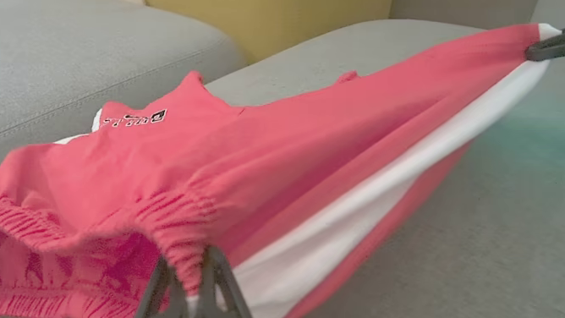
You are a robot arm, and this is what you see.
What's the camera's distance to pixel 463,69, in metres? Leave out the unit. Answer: 0.302
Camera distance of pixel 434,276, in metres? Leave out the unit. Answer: 0.214
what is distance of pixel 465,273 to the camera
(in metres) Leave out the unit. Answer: 0.218
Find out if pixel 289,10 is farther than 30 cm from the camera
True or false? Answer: true
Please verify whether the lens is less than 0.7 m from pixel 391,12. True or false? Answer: false
